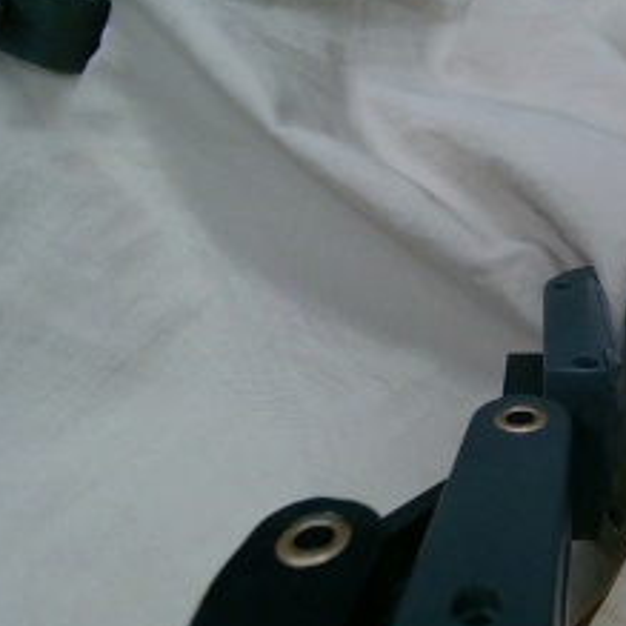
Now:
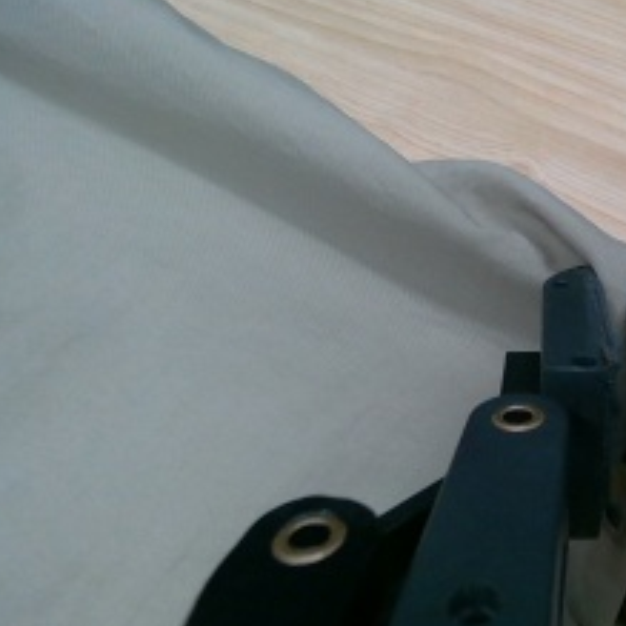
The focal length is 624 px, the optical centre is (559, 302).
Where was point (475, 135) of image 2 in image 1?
out of view
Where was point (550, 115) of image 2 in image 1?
out of view
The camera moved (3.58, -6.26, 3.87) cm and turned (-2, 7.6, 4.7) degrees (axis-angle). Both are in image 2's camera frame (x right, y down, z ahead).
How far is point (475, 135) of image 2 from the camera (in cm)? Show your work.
In image 1: out of view, so can't triangulate
Estimated depth ≈ 25.2 cm
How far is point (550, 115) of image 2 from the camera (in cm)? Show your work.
In image 1: out of view, so can't triangulate
Estimated depth ≈ 25.9 cm
